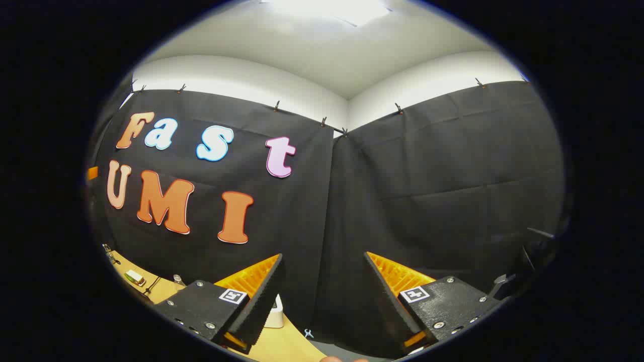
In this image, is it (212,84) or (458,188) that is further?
(212,84)

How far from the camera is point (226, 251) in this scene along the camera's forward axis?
617 mm

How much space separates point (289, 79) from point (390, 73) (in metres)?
1.250

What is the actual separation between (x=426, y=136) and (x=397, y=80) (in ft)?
4.415

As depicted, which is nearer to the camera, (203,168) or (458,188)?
(458,188)

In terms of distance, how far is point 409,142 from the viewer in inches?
26.18

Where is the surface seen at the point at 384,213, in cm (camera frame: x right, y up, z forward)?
(28.9, -15.6, 71.5)

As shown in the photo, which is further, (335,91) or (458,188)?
(335,91)

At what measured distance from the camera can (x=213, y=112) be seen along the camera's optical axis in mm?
699

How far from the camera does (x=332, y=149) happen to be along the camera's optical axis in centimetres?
112.4

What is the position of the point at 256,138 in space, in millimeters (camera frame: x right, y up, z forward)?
(-384, 308, 840)

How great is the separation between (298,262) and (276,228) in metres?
0.259

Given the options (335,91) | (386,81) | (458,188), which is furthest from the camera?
(335,91)

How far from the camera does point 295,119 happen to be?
3.331ft

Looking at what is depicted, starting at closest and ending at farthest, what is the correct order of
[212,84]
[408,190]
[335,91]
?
[408,190] < [212,84] < [335,91]

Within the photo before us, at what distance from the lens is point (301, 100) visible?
5.428 feet

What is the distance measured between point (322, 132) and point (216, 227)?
3.171 ft

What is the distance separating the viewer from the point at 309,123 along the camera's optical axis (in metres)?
1.073

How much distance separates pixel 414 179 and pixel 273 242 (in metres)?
0.750

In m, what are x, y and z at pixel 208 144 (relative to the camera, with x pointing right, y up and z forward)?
(-0.616, 0.245, 0.674)

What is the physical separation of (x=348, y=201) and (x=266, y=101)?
4.731 ft

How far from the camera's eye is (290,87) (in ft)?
5.168

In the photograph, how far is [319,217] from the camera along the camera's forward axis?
937mm
